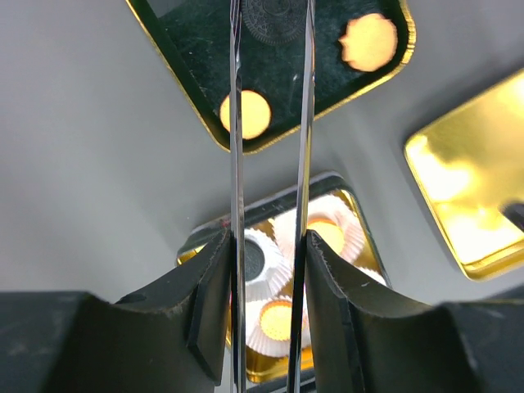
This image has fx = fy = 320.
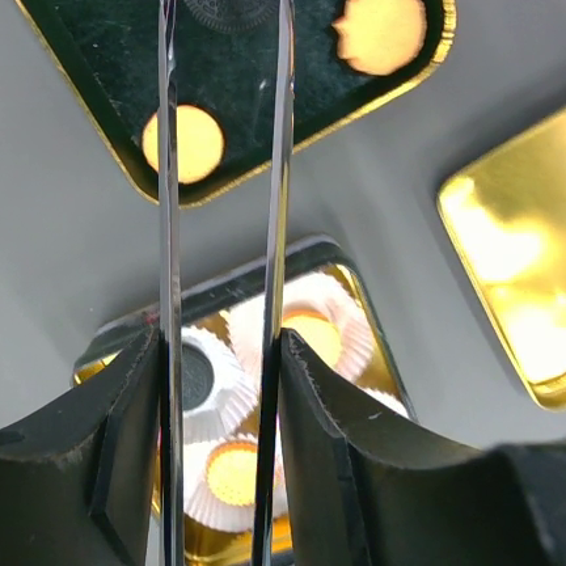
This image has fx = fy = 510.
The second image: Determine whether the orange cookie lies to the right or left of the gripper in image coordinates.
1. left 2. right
2
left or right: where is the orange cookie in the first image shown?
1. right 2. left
1
